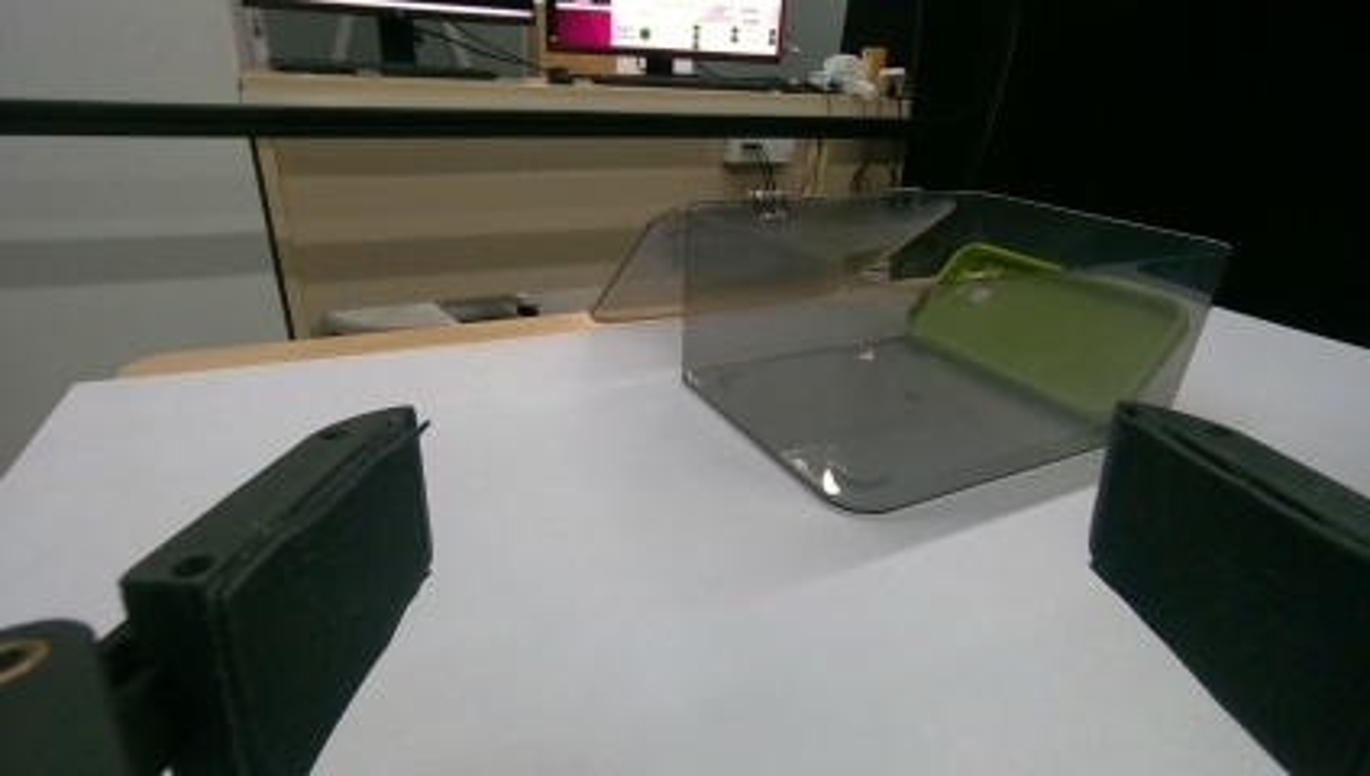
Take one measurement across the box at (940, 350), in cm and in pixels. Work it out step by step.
Actual span: about 25.7 cm
Endpoints: (682, 357), (1193, 344)
Span in the image = sqrt((1193 - 682)^2 + (357 - 344)^2) = 511 px
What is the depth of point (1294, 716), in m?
0.066
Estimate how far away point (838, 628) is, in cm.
22.8
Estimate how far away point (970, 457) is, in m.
0.301
